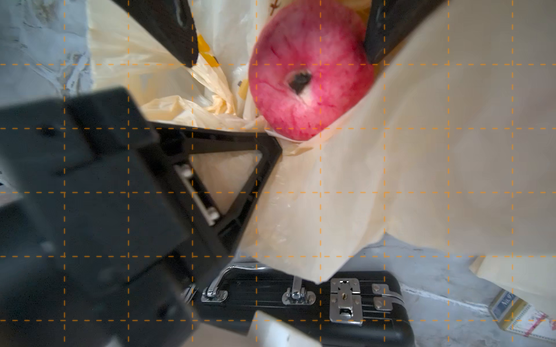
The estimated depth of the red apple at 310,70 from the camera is 0.092 m.
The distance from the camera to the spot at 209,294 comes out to 0.229 m.
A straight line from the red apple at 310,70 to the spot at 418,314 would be 0.266 m long.
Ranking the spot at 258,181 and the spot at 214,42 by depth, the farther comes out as the spot at 214,42.
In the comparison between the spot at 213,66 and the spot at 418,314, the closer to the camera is the spot at 213,66.
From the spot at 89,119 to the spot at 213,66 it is 0.118 m.
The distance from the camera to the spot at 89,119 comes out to 0.053 m.
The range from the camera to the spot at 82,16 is 0.178 m.
